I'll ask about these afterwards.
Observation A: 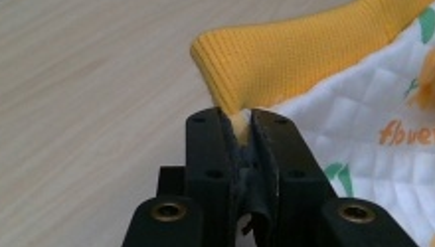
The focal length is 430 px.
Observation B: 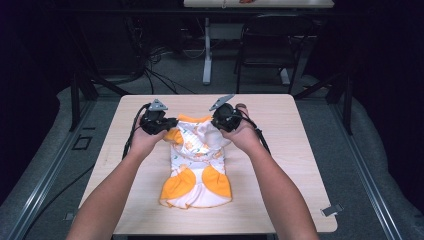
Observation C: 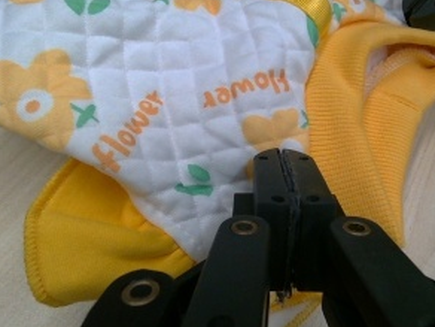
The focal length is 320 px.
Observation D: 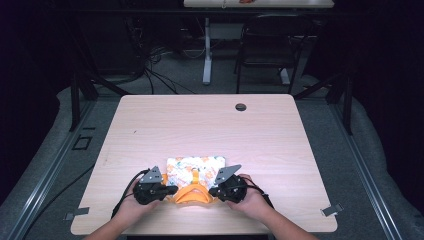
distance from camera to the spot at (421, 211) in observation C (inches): 5.0
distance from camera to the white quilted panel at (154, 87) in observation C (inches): 3.7
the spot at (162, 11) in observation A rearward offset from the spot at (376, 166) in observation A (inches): 7.2
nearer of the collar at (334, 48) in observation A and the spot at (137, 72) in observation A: collar at (334, 48) in observation A
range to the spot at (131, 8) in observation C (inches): 3.7
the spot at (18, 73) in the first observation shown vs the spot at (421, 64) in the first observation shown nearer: spot at (421, 64) in the first observation shown
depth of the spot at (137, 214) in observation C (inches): 4.1
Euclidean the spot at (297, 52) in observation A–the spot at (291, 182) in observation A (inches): 1.8
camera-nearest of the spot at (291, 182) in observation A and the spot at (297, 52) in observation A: spot at (291, 182) in observation A
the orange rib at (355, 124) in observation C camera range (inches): 3.9
